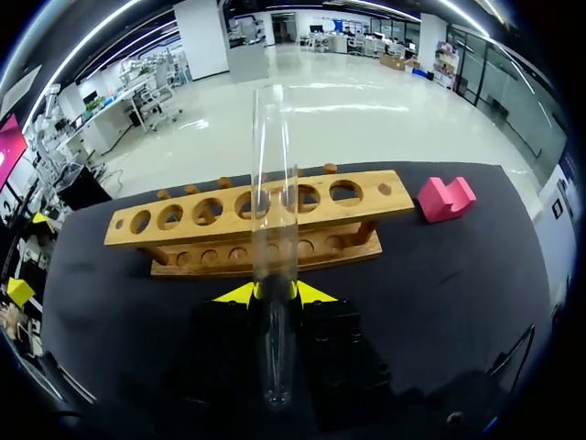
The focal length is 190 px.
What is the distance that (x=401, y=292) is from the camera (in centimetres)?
14.8

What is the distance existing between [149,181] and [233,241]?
6.012 ft

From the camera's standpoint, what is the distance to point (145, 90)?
2.073 metres

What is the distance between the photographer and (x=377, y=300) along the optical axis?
148 millimetres

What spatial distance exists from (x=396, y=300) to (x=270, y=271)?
0.446 ft

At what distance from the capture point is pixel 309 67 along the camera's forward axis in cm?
318.3

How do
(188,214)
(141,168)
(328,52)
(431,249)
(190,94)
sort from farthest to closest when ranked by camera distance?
(328,52), (190,94), (141,168), (431,249), (188,214)

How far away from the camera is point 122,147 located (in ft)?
7.049

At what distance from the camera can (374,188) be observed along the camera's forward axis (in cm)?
11.6

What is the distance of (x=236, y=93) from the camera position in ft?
8.376

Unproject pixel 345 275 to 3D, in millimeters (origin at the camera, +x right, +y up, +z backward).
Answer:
(59, -57, -166)

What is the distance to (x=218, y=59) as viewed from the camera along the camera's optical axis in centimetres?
325.3

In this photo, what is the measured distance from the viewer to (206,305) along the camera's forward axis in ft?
0.249

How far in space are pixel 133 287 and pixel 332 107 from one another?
2.433 metres

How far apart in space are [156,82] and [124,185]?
179.4 centimetres

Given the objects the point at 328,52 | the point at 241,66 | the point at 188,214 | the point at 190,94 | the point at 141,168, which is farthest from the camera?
the point at 328,52

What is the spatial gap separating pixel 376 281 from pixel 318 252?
64mm

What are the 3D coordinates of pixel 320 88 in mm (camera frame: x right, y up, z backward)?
(591, 1878, -2426)

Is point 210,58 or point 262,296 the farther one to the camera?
point 210,58

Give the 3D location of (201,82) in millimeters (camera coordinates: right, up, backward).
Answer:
(-1845, 3056, -3454)

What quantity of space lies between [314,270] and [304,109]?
2.252m

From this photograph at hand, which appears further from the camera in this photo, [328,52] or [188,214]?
[328,52]
